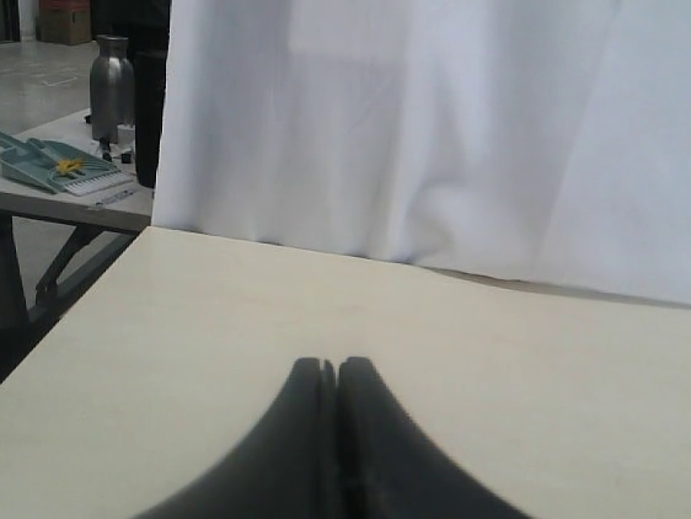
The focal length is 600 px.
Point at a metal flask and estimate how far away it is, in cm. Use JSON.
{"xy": [112, 79], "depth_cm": 88.0}
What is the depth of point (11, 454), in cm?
35.7
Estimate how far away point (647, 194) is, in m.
0.618
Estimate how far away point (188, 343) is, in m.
0.480
